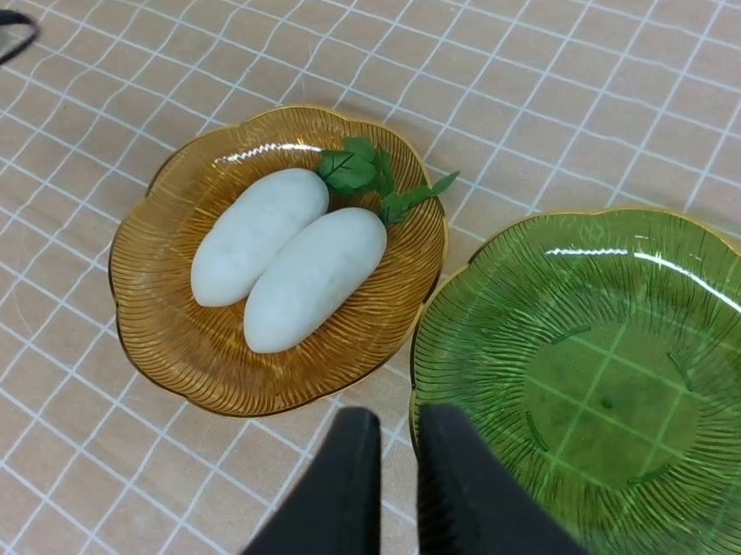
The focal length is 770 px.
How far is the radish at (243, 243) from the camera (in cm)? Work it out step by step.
Physical size ≈ 12.2 cm
Edge pixels: (194, 297), (312, 171)
Size in pixels = √((312 - 194)² + (297 - 171)²) = 173 px
Depth = focal length · physical size / size in pixels = 770 · 12.2 / 173 = 54.3 cm
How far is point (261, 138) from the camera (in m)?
0.595
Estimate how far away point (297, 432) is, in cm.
51.0
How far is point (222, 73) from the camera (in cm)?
66.4
